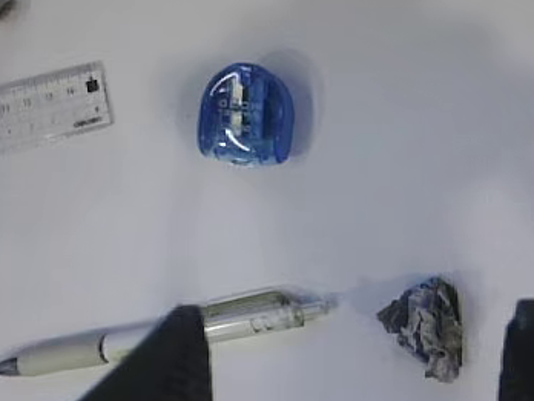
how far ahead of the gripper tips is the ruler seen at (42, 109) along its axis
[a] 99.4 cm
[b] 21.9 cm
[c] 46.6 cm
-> [b]
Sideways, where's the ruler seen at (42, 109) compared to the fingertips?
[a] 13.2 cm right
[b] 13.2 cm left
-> [b]
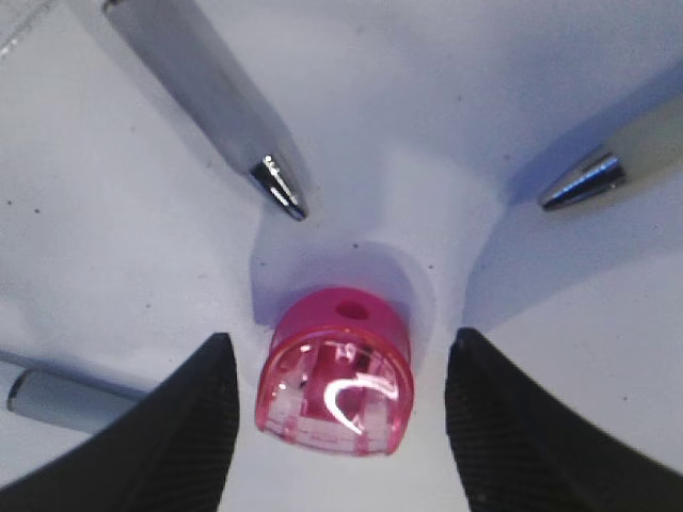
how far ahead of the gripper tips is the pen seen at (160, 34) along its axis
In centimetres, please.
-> 0.7 cm
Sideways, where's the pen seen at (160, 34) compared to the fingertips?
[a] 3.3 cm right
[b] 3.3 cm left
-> [b]
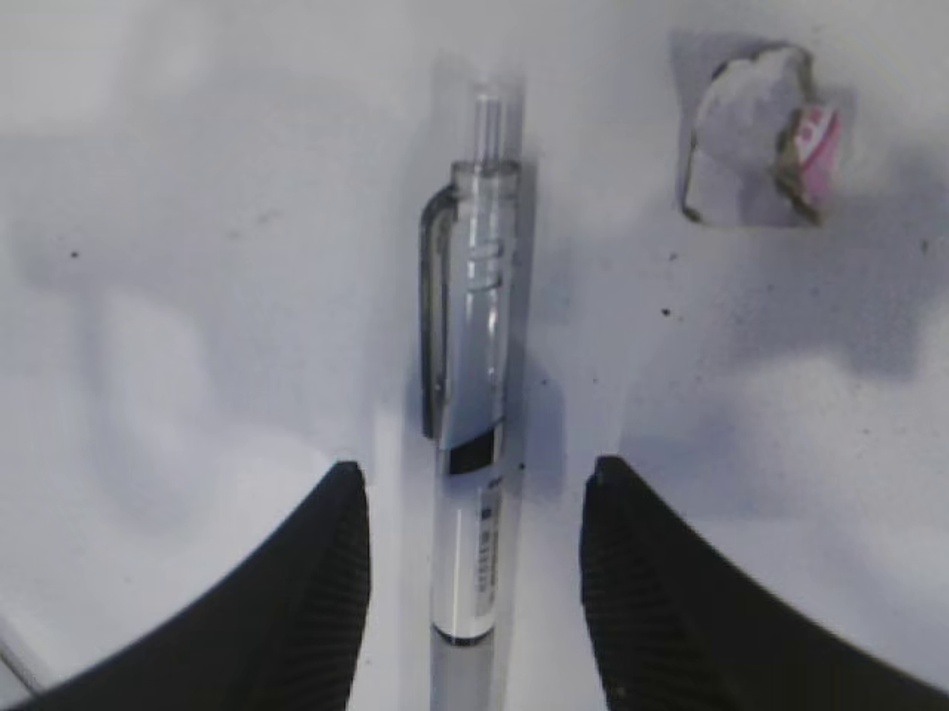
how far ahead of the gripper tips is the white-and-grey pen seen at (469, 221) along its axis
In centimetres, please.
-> 0.8 cm
